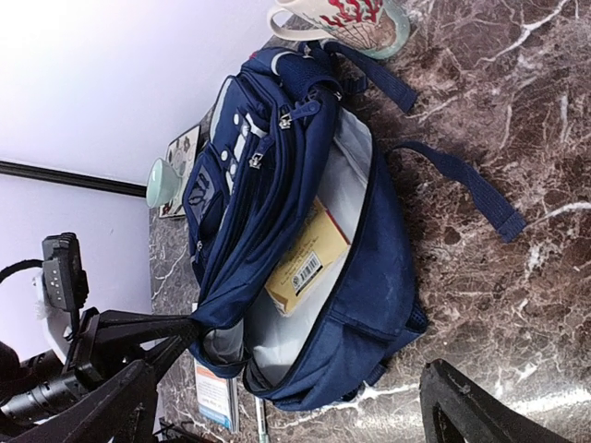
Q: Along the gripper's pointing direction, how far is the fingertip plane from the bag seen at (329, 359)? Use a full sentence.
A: Depth-wise, along the approach, the bag seen at (329, 359) lies in front of the fingers by 11.3 centimetres.
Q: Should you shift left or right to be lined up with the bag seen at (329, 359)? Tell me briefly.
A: The bag seen at (329, 359) lies to the gripper's right.
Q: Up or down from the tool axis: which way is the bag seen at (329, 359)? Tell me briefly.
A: It's down.
